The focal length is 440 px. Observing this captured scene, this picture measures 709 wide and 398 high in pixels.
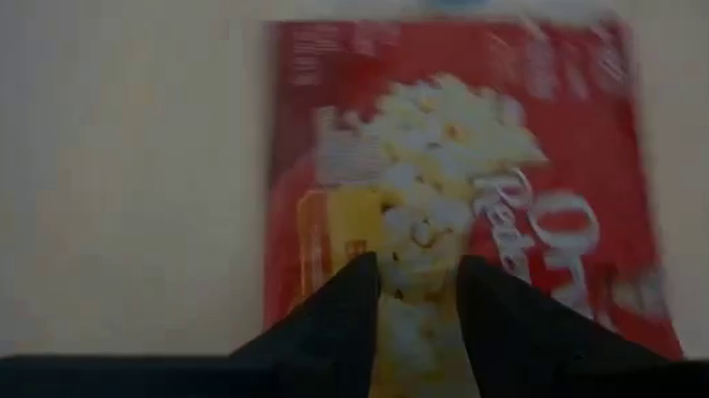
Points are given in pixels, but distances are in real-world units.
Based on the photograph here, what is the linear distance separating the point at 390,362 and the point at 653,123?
11.1 centimetres

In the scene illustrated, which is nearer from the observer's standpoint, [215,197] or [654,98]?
[215,197]

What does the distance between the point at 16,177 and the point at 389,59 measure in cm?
8.8

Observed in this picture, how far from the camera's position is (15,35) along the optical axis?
10.1 centimetres

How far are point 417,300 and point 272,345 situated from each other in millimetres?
45

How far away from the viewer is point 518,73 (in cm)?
11.1

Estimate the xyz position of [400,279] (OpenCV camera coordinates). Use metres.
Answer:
(0.011, 0.018, 0.099)

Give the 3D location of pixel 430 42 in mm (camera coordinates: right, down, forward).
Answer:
(20, -41, 112)

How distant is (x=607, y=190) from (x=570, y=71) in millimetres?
34

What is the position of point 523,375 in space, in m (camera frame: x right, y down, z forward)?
(0.027, 0.028, 0.068)

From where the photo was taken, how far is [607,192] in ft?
0.354

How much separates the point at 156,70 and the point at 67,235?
42mm

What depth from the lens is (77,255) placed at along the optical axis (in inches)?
3.77

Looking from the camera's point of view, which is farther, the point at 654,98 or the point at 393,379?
the point at 654,98

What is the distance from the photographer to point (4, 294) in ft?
0.303

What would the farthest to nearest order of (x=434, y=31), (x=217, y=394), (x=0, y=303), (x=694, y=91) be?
1. (x=694, y=91)
2. (x=434, y=31)
3. (x=0, y=303)
4. (x=217, y=394)

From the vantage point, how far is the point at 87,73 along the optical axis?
0.103m

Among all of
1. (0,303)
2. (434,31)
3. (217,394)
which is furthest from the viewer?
(434,31)

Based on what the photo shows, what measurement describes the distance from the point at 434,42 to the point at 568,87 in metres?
0.038

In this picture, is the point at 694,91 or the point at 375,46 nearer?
the point at 375,46

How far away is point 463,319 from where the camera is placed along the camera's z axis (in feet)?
0.316

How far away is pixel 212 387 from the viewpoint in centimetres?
3.5

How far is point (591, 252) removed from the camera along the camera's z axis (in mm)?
103
